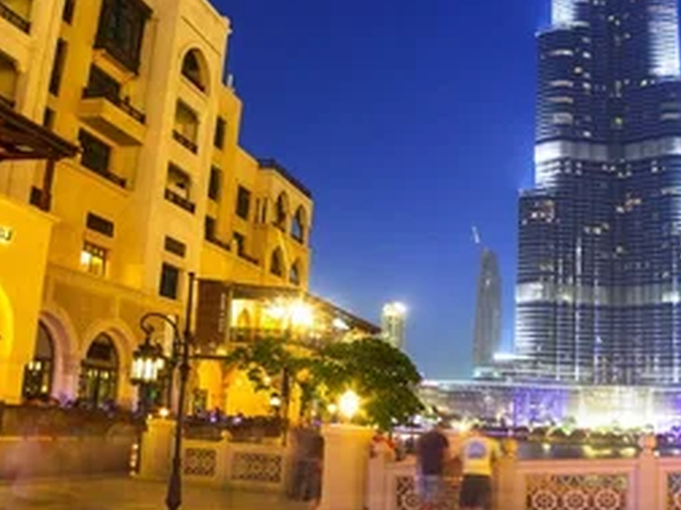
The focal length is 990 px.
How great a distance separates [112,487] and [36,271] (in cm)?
737

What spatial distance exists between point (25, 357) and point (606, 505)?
61.1 ft

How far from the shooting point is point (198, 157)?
44453 mm

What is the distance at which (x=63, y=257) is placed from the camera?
35.5 m

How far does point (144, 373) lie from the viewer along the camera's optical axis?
2199cm

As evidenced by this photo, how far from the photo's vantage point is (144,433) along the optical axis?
28282 millimetres

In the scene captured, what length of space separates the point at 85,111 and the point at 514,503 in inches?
1051

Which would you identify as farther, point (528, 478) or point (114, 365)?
point (114, 365)

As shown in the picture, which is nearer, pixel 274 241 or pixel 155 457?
pixel 155 457

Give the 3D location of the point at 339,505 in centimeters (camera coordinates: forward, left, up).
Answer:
(1528, -3, -368)

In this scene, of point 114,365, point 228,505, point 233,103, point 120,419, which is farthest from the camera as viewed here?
point 233,103

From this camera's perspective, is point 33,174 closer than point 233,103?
Yes

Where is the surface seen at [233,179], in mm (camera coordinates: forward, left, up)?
(50291, 5254, 3869)

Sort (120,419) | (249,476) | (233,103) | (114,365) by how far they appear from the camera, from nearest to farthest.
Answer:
(249,476) < (120,419) < (114,365) < (233,103)

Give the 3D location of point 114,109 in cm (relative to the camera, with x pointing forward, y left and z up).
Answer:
(3764, 833, 551)

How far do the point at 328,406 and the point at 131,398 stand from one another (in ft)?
32.0

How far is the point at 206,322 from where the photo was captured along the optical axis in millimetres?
42666

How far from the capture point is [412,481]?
15.3 m

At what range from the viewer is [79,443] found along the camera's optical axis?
27777 mm

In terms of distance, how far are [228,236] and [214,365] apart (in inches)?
273

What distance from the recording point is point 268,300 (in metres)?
42.8

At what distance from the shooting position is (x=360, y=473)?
15.4m

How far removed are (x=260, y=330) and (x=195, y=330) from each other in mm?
2748
